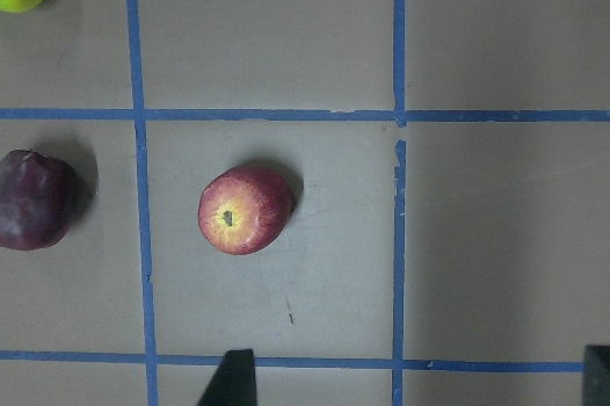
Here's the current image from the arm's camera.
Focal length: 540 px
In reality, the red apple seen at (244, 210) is 0.08 m wide.
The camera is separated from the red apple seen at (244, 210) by 0.43 m.
